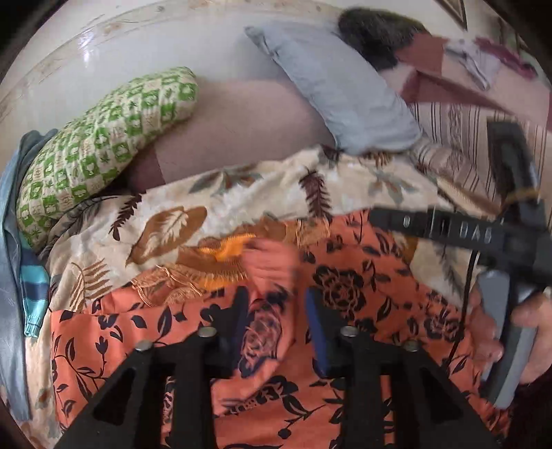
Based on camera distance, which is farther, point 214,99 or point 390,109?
point 390,109

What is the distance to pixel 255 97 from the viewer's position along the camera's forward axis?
1.501 feet

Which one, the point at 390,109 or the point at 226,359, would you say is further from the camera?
the point at 390,109

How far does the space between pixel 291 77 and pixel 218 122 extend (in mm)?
251

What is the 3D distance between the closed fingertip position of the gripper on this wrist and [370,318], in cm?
14.8

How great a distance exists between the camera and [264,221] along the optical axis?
12.68 inches

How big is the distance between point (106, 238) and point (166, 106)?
0.278 m

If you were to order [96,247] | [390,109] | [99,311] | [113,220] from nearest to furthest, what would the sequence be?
[99,311] → [96,247] → [113,220] → [390,109]

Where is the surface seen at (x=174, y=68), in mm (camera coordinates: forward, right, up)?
(407, -286, 479)

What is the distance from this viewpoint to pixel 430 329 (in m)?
0.194

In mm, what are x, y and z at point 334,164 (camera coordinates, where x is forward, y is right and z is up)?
(481, 144, 179)

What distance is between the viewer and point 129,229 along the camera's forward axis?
1.074 feet

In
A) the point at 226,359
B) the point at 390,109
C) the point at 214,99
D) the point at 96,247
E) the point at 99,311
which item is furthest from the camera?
the point at 390,109

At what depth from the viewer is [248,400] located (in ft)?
0.486

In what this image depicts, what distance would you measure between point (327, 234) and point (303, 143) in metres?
0.329

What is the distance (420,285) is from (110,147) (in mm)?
565

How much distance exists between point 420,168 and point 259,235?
21.05 inches

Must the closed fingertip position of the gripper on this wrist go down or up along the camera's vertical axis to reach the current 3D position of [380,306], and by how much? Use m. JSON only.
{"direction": "down", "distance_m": 0.047}

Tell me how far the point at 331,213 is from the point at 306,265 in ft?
0.462

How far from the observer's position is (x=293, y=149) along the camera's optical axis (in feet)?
1.737

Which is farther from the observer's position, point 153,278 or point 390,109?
point 390,109

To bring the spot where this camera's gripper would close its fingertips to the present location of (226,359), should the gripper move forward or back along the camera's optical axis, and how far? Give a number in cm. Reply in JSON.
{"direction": "back", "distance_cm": 5.8}

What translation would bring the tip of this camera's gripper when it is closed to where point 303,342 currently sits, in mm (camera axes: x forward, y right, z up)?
(61, 28, -70)

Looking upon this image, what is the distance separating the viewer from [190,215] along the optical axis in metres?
0.354

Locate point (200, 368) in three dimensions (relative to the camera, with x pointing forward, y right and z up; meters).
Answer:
(0.061, -0.026, -0.046)

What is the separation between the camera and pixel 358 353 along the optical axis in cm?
6.5

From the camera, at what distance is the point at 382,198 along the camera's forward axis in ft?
1.308
